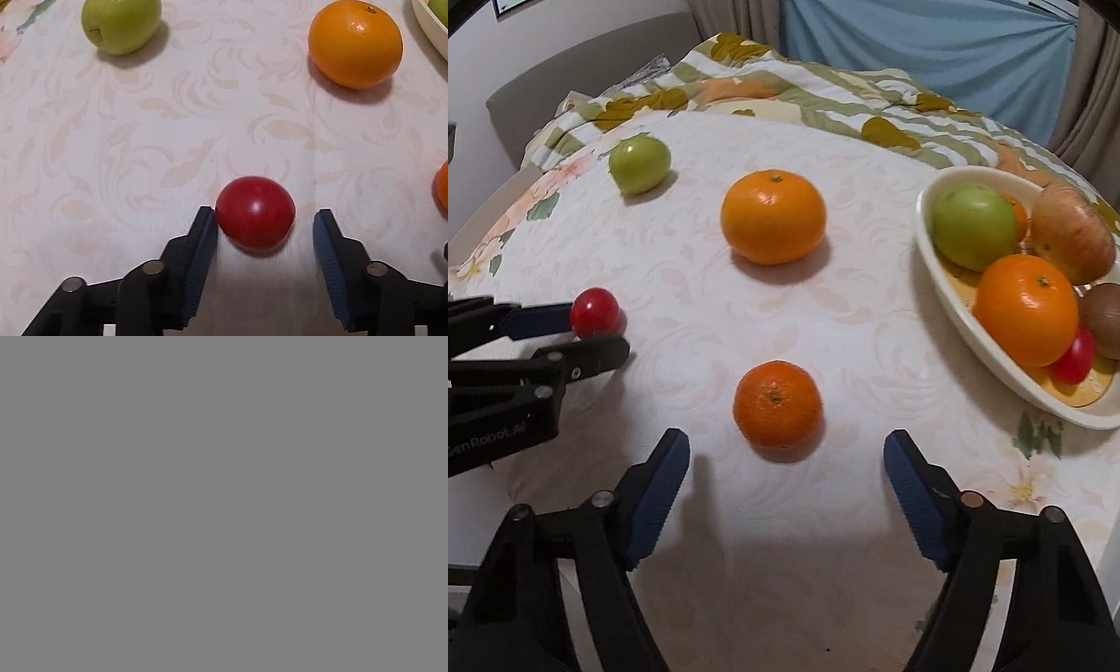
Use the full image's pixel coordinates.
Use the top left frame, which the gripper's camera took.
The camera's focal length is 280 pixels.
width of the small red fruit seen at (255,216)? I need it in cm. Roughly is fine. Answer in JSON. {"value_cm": 3}
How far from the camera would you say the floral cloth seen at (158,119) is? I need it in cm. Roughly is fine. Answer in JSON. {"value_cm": 15}
